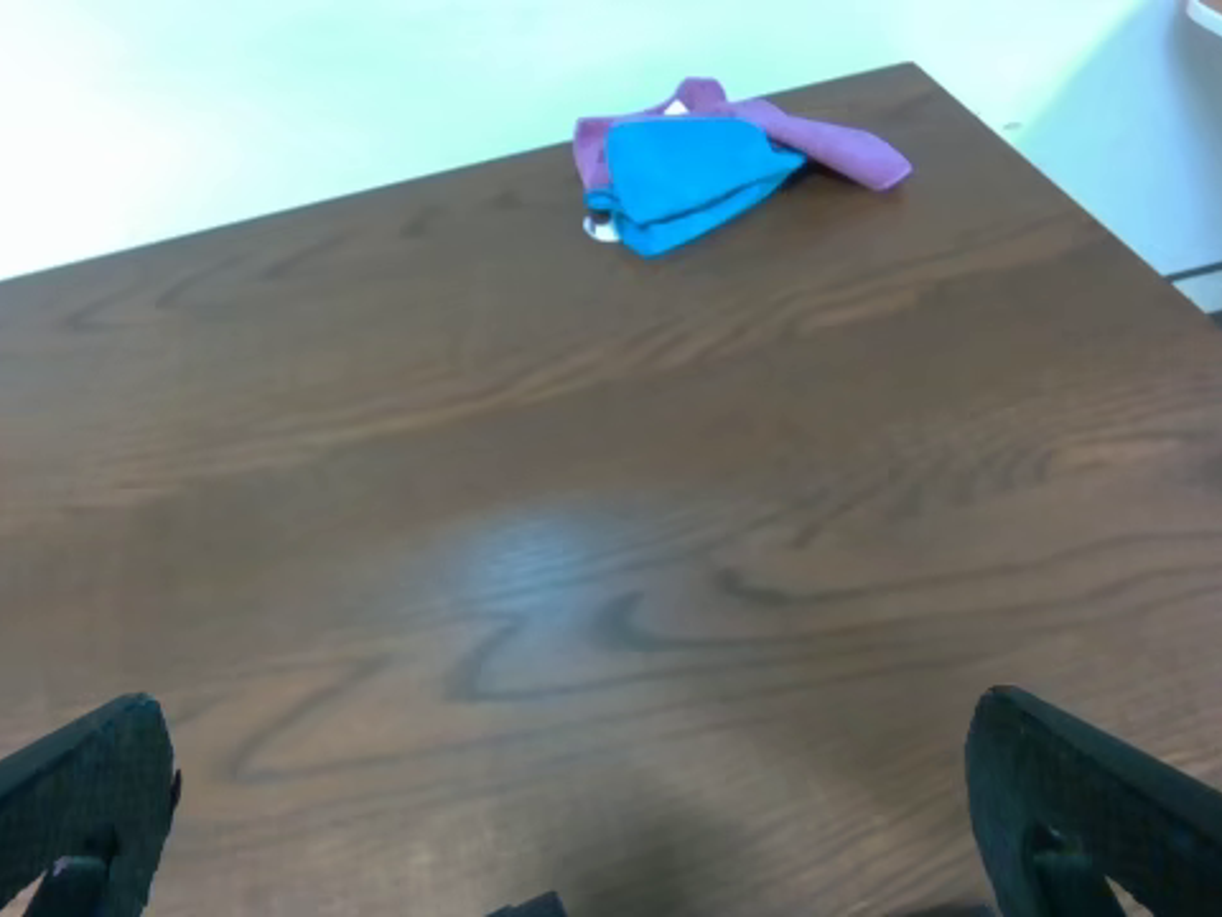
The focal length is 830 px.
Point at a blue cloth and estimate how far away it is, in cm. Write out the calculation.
Position in the image: (696, 166)
Edges: (601, 210), (756, 128)
Apparent span = √((756 − 601)² + (210 − 128)²) = 175 px
Physical span ≈ 14.7 cm
Distance from the camera = focal length × physical span ÷ apparent span = 830 × 14.7 ÷ 175 = 69.7 cm
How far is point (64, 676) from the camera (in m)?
0.52
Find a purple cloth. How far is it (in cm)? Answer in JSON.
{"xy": [843, 149], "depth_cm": 70.6}
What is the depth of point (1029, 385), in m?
0.57
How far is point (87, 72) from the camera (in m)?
0.73
